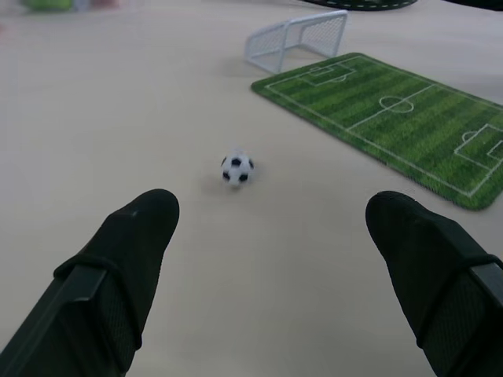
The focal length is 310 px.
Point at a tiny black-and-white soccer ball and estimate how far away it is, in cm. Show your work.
Pixel: (238, 166)
Edge pixels: (225, 181), (249, 157)
Apparent span = sqrt((249 - 225)^2 + (181 - 157)^2) = 34 px
True span: about 2.1 cm
Depth = focal length * true span / apparent span = 310 * 2.1 / 34 = 19.1 cm
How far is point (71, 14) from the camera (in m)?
0.494
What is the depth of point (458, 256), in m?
0.065
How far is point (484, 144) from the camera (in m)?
0.261
